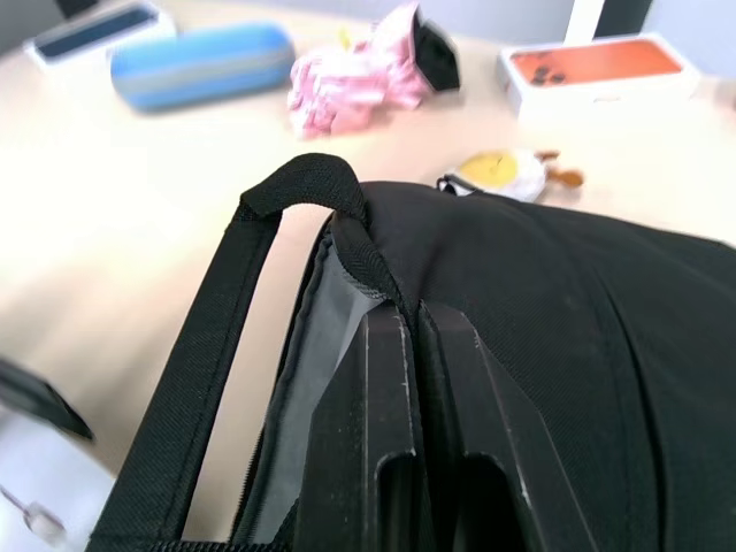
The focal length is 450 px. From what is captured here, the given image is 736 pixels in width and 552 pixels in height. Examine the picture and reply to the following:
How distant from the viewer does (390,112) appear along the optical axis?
437 millimetres

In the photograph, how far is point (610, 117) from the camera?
40.4 cm

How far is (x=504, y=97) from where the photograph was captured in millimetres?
440

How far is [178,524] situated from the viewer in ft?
0.257

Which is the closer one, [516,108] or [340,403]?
[340,403]

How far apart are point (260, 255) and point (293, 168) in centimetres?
3.0

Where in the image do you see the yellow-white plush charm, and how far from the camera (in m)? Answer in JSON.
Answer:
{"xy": [507, 173], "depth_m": 0.336}

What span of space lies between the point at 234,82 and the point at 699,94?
458mm

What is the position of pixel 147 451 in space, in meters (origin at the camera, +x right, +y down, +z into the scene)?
(-0.043, 0.034, 0.087)

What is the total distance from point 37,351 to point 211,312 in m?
0.252

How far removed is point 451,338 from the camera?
75mm

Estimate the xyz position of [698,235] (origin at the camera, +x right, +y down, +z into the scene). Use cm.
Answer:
(22.3, -2.8, 29.7)

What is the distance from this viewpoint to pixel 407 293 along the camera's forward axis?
96mm

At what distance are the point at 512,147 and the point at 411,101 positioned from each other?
11.3 centimetres

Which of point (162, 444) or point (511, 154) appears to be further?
point (511, 154)

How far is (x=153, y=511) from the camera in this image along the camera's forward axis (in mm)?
79

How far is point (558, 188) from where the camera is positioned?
1.124 ft
